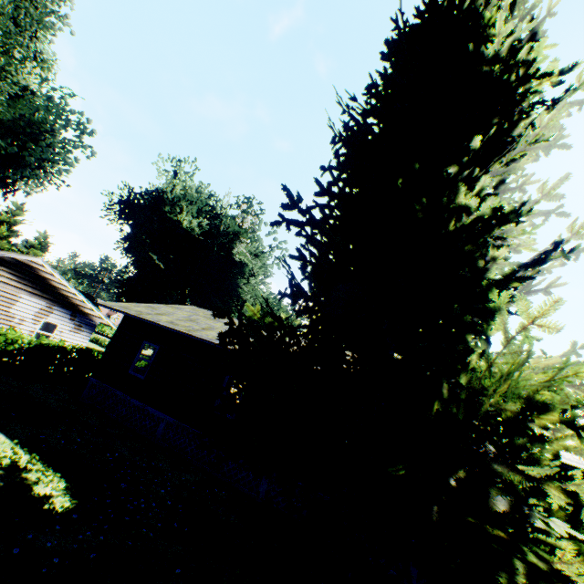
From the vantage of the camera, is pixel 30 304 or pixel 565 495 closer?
pixel 565 495

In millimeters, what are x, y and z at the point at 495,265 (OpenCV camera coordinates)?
(3659, -469, 5262)

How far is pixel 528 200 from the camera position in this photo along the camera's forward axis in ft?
20.3

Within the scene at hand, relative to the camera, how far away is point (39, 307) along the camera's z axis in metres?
17.8

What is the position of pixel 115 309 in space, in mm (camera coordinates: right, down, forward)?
(-8433, 850, 13945)

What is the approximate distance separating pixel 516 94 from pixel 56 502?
1404 centimetres

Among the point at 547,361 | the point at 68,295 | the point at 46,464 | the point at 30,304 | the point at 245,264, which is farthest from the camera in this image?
the point at 245,264

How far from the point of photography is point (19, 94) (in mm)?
18562

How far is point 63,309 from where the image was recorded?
1888 centimetres

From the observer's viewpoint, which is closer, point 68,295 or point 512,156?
point 512,156

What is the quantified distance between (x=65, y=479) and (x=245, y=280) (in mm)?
25147

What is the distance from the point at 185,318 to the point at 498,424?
13685mm

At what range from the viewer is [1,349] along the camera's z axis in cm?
1393

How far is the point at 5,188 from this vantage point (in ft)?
75.3

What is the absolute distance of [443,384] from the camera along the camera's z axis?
412cm

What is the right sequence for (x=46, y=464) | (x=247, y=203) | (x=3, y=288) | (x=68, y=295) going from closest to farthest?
(x=46, y=464), (x=3, y=288), (x=68, y=295), (x=247, y=203)

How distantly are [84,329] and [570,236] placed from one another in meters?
24.9

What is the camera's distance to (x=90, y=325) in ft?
66.7

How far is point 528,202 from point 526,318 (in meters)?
3.97

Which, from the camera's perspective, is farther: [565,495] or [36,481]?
[36,481]

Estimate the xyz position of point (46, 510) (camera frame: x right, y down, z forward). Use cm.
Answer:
(-500, 446, 596)

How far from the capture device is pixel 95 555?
17.1 feet

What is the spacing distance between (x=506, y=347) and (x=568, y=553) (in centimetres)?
266
